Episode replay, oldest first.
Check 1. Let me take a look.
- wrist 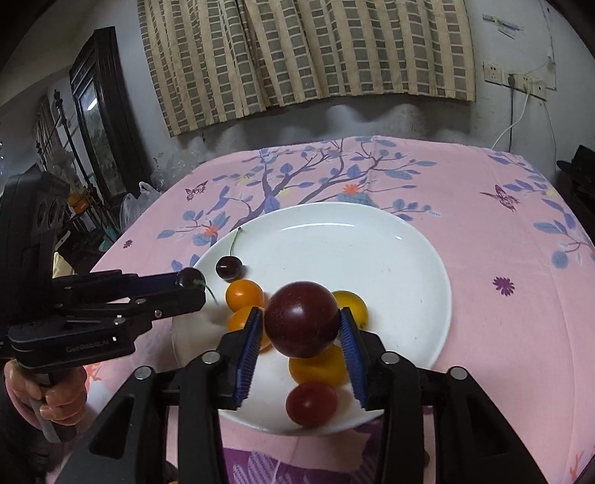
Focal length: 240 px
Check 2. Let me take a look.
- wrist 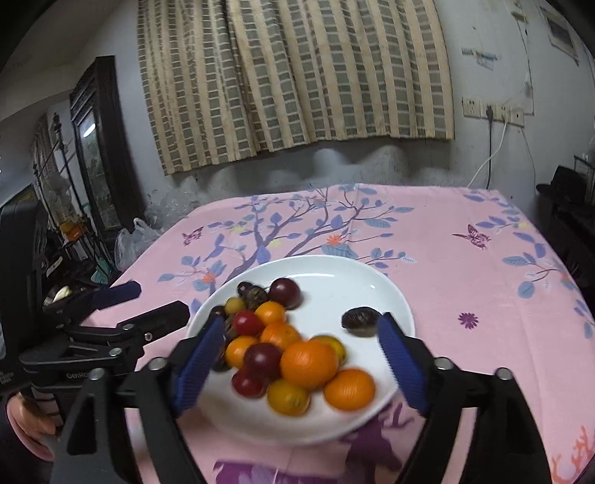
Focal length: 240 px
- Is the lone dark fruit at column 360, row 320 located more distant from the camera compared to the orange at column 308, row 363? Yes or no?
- yes
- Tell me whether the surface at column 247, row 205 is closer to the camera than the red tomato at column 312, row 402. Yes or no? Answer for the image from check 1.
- no
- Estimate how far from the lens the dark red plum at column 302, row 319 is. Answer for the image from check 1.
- It's 0.102 m away.
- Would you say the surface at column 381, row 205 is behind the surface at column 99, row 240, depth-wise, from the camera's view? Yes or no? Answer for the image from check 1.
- no
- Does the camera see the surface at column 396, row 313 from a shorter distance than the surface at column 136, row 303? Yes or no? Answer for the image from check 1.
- no
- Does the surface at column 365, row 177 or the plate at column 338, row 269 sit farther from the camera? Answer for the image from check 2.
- It would be the surface at column 365, row 177.
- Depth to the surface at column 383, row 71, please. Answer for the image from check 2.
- Its depth is about 0.627 m.
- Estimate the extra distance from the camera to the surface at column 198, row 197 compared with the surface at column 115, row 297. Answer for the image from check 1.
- The gap is 0.328 m.
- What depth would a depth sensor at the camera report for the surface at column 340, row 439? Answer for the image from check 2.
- Roughly 0.148 m from the viewpoint.
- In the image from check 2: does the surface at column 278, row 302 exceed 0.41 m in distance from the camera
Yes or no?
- no
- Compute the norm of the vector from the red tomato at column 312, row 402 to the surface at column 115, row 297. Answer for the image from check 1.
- ~0.168 m
